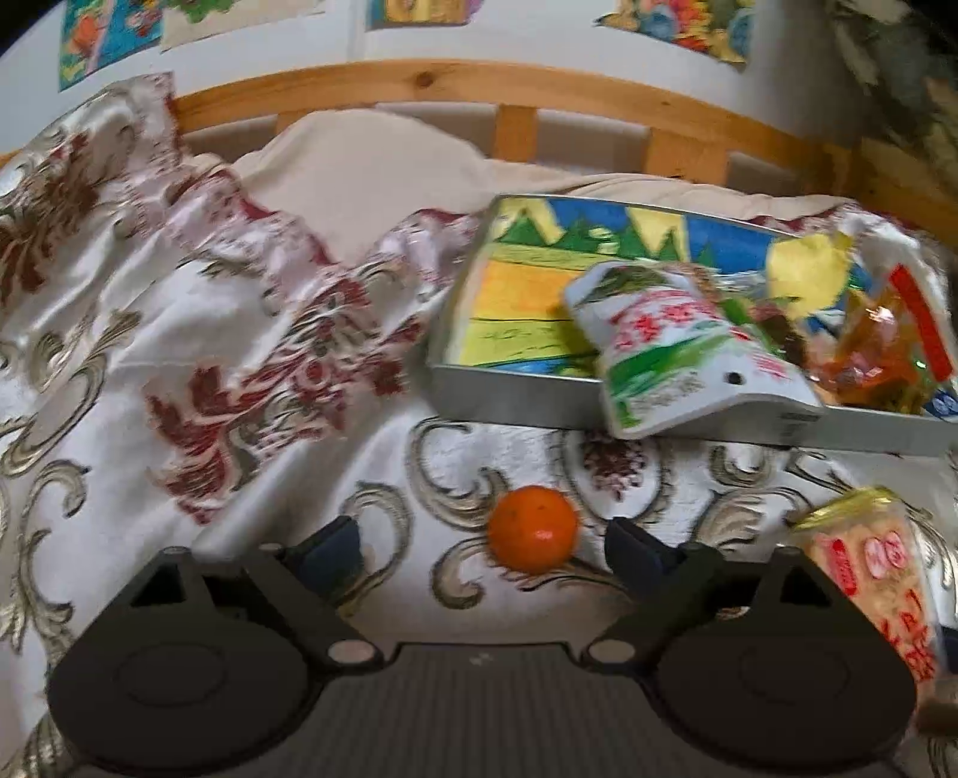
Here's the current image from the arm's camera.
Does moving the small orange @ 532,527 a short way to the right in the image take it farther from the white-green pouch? No.
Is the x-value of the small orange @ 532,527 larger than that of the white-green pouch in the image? No.
